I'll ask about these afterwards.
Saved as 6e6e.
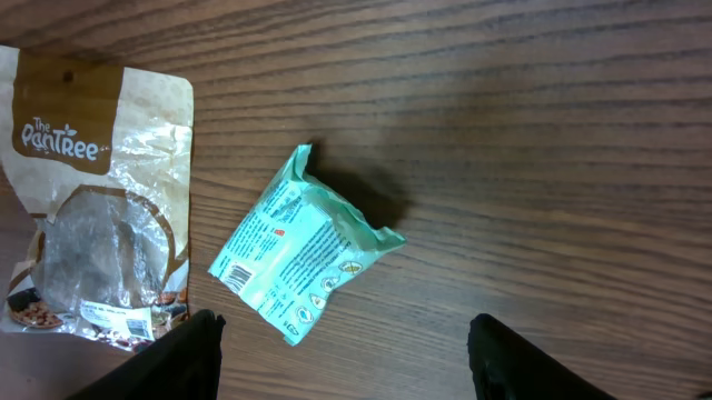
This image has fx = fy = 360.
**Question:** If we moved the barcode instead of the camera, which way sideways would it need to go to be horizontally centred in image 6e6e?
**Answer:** right

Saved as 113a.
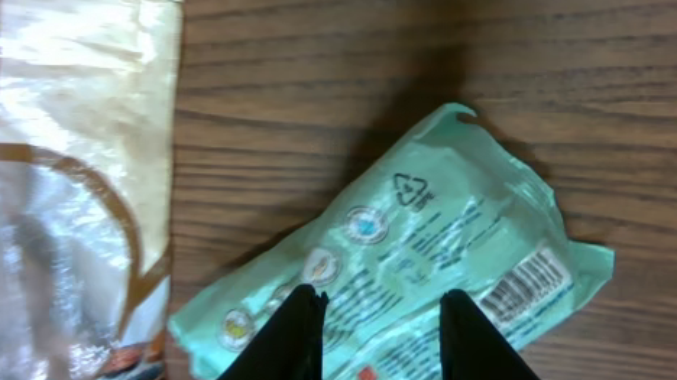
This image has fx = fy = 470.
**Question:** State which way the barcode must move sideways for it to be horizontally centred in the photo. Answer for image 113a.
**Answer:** left

